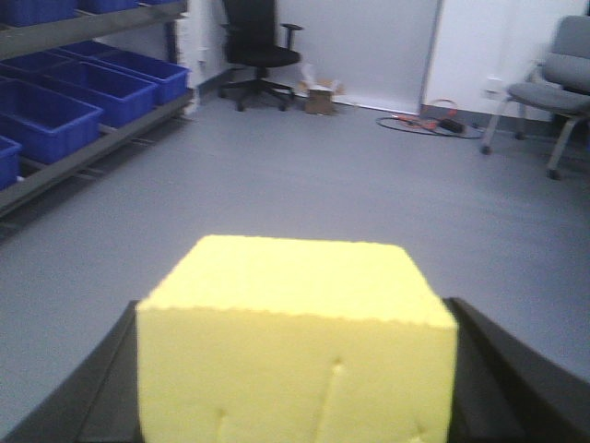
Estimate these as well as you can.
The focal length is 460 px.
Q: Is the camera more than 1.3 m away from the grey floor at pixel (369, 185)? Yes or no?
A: Yes
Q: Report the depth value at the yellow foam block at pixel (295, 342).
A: About 0.08 m
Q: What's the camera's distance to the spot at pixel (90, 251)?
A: About 1.82 m
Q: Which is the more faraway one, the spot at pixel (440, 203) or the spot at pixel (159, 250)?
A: The spot at pixel (440, 203)
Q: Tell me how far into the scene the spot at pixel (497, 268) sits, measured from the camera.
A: About 1.87 m
